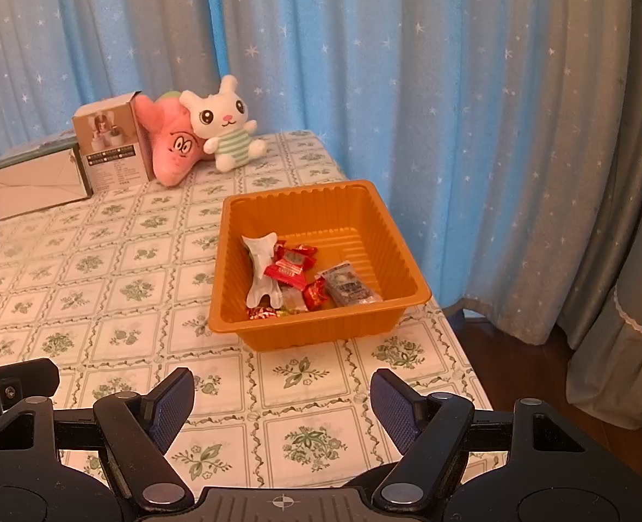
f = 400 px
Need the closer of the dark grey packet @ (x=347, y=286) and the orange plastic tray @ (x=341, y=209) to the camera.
The nearer one is the dark grey packet.
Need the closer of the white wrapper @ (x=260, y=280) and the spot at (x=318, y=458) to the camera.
The nearer one is the spot at (x=318, y=458).
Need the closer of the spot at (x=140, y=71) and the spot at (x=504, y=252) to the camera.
The nearer one is the spot at (x=140, y=71).
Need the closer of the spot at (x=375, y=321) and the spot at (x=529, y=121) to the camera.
The nearer one is the spot at (x=375, y=321).
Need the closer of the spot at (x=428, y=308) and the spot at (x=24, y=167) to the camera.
The nearer one is the spot at (x=428, y=308).
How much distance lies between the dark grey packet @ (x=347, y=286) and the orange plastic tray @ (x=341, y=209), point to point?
They're about 16.3 centimeters apart.
